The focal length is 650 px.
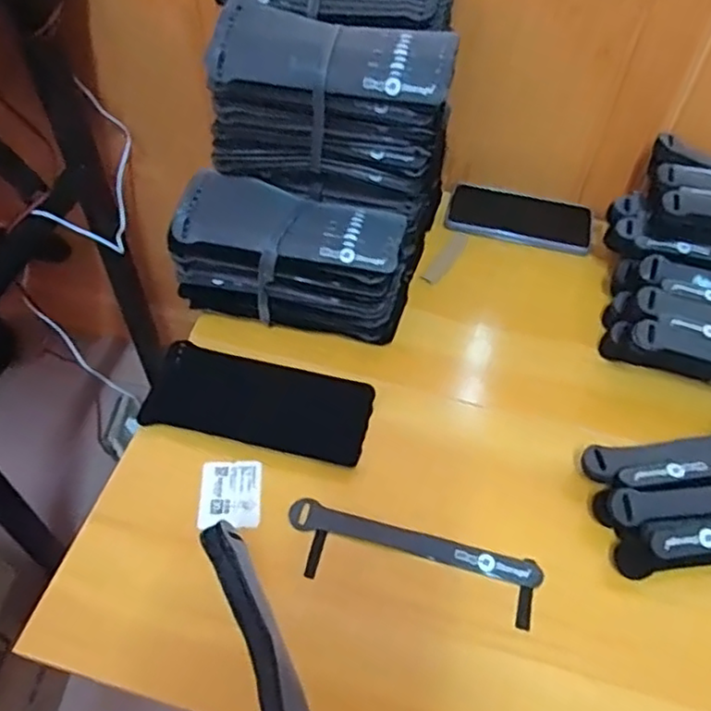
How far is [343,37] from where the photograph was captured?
534 millimetres

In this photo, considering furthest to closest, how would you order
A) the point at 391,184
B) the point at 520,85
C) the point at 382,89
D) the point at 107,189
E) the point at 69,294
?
the point at 69,294, the point at 107,189, the point at 520,85, the point at 391,184, the point at 382,89

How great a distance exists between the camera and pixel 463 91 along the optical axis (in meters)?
0.71

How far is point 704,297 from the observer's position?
1.914 feet

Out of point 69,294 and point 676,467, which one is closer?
point 676,467

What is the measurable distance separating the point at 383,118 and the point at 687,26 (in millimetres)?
300

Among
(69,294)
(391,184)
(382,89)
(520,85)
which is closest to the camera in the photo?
(382,89)

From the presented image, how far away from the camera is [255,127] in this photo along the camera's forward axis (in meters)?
0.58

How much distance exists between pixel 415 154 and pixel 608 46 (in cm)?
24.1

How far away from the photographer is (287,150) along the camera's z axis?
0.59 m

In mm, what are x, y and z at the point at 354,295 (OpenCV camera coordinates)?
(-1, -54, 578)

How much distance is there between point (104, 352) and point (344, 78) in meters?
0.90

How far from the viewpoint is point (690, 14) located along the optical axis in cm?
58.0

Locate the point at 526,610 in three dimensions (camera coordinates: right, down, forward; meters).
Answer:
(0.126, 0.188, 0.486)

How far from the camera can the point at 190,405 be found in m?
0.61

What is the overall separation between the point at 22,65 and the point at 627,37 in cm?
59.9

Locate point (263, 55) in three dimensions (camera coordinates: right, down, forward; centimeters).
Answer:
(-7.8, -25.1, 53.4)

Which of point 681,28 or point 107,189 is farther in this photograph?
point 107,189

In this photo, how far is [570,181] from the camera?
738 mm

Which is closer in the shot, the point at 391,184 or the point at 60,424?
the point at 391,184

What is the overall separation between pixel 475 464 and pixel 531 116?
387 mm

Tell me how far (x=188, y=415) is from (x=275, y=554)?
17.5 cm

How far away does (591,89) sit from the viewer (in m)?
0.66
